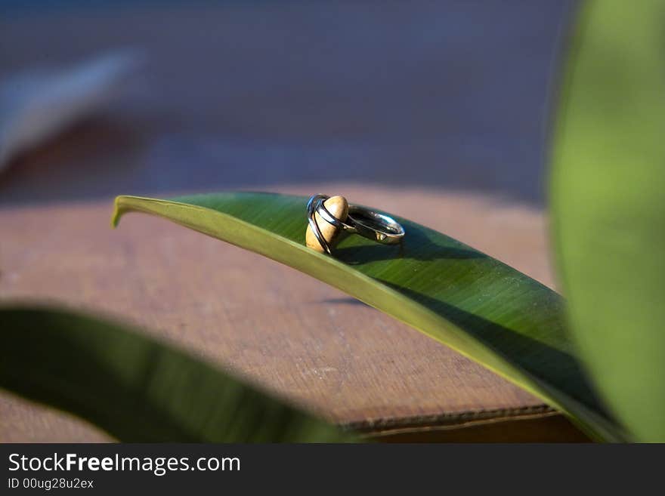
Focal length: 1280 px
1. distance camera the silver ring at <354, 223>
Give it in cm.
36.8 cm
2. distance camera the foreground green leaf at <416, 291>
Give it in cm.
30.9 cm
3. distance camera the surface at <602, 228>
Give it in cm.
22.5 cm
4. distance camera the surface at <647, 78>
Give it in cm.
22.2 cm
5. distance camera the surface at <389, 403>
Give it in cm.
33.6 cm
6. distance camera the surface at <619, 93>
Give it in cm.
22.2 cm
